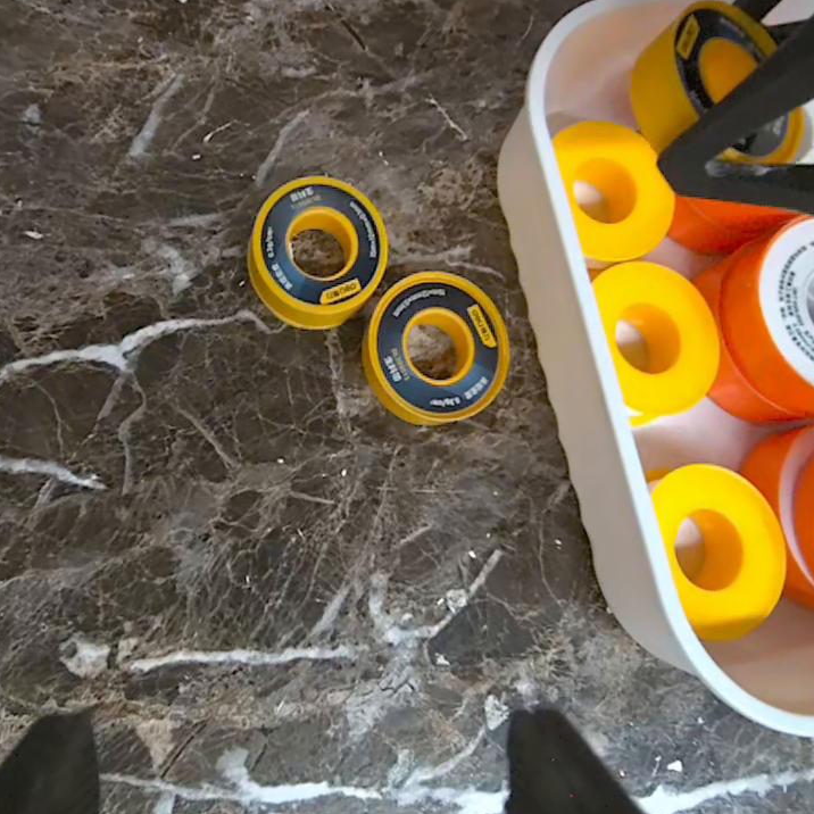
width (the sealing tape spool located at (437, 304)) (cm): 6
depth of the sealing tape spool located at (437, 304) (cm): 30
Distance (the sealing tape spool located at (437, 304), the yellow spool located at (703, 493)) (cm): 12
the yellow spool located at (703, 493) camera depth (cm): 29
